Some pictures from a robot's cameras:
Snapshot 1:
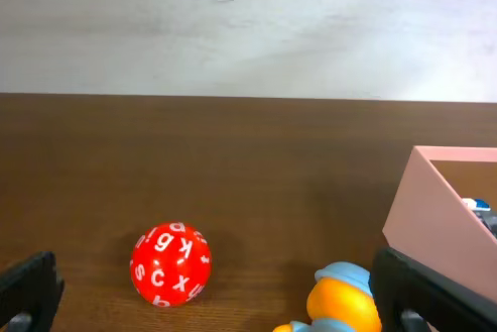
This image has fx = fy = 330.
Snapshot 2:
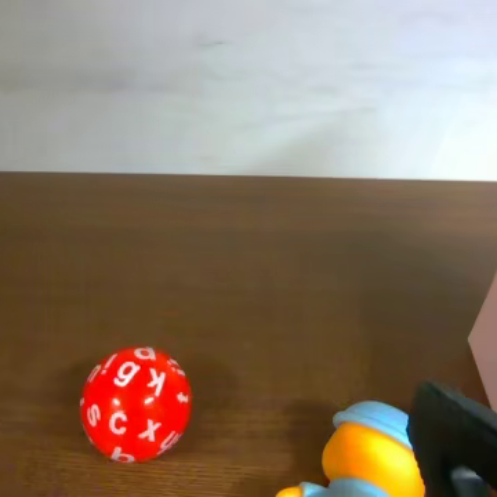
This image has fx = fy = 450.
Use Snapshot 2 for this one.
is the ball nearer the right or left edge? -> left
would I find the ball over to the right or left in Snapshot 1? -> left
